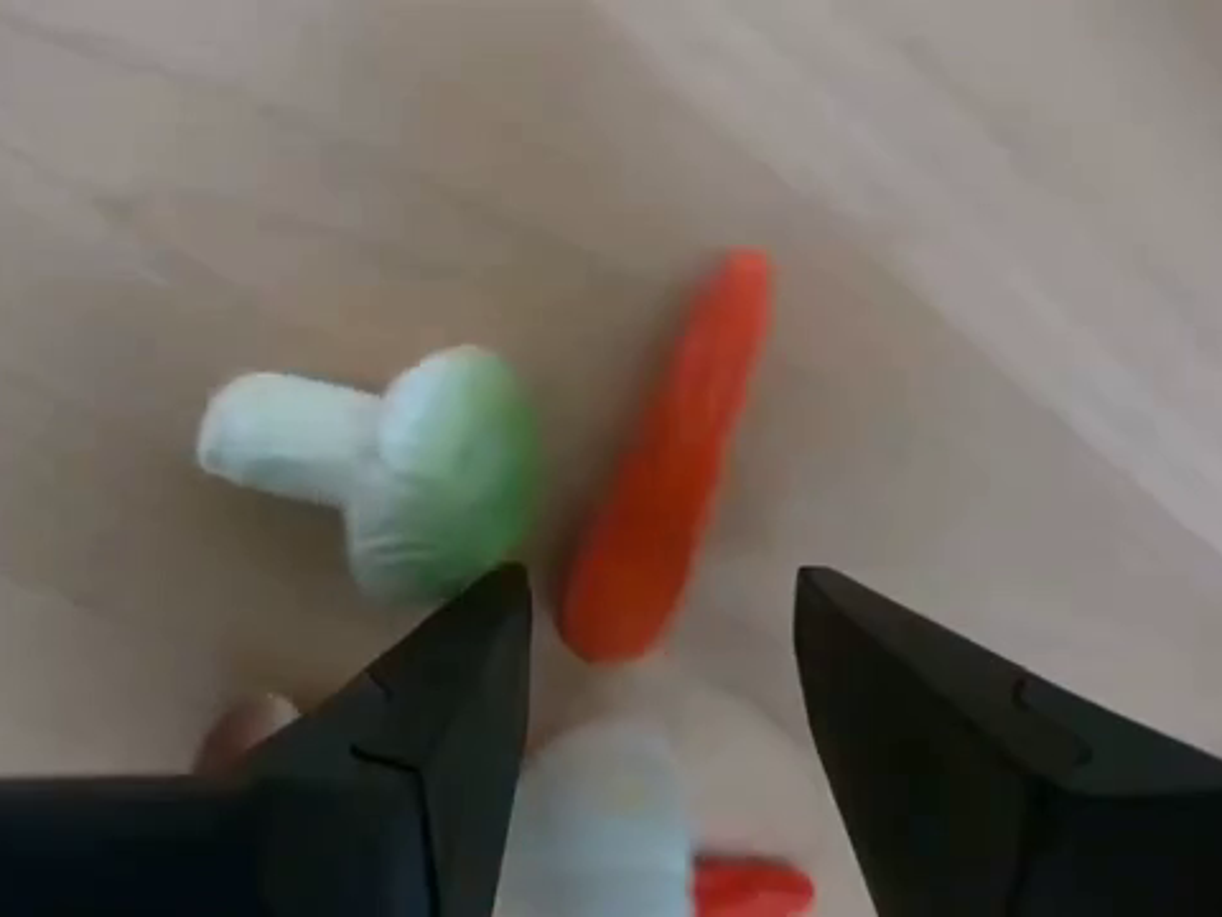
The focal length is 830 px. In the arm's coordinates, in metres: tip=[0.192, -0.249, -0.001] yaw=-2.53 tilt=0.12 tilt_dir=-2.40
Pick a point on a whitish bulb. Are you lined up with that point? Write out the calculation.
Whitish bulb: pixel (393, 464)
Going straight down, the gripper lands at: (666, 601)
Error right in the picture ≈ -0.033 m
Error up in the picture ≈ 0.023 m
Picture right, in the arm's axes = (cos(yaw), sin(yaw)) = (cos(-2.53), sin(-2.53)) = (-0.819, -0.574)
Picture up, in the arm's axes = (-sin(yaw), cos(yaw)) = (0.574, -0.819)
Move = error right * picture right + error up * picture up = -0.033 * (-0.819, -0.574) + 0.023 * (0.574, -0.819) = (0.040, 0.000) m
Target = tip + move = (0.192, -0.249) + (0.040, 0.000) = (0.232, -0.249) m
Length of the move = sqrt(0.040^2 + 0.000^2) = 0.040 m
Lined up (within 0.02 m)? 0.040 >= 0.02, so no
